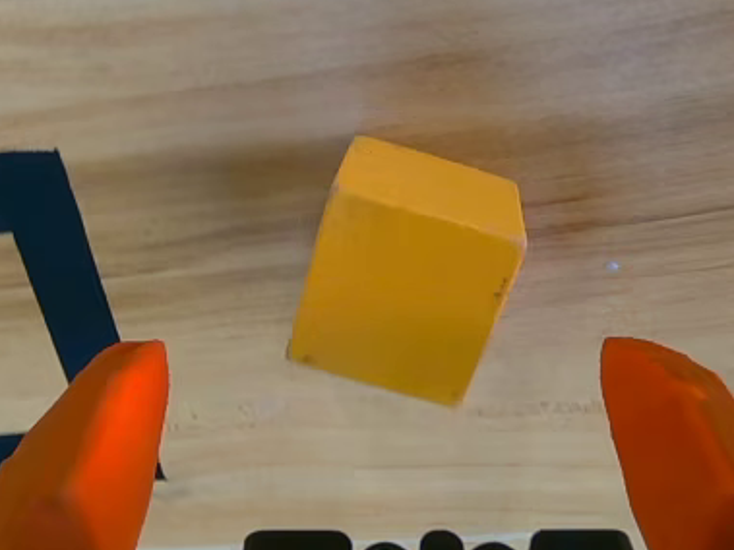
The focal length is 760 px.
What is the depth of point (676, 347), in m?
0.193
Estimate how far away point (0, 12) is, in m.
0.169
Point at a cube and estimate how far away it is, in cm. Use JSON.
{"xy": [409, 268], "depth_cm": 14.6}
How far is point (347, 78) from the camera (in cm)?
16.9
